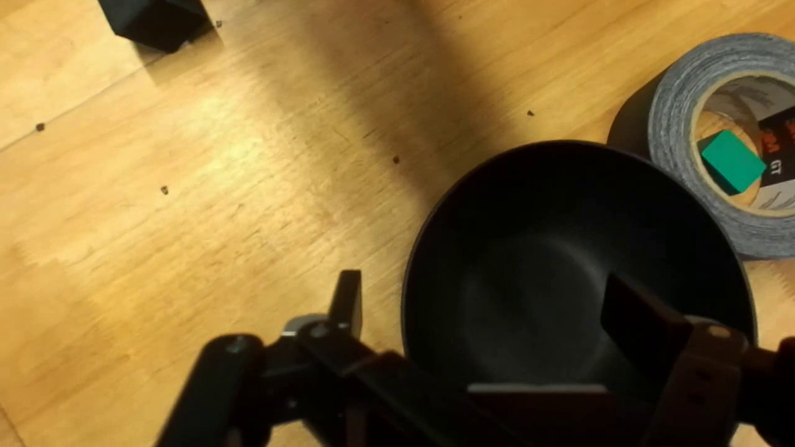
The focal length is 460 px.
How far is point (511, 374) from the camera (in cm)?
26.7
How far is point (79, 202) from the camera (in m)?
0.275
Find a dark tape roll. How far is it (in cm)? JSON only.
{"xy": [730, 79], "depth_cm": 25.1}
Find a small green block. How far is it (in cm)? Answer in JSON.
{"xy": [735, 166], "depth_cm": 25.9}
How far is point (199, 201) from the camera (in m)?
0.278
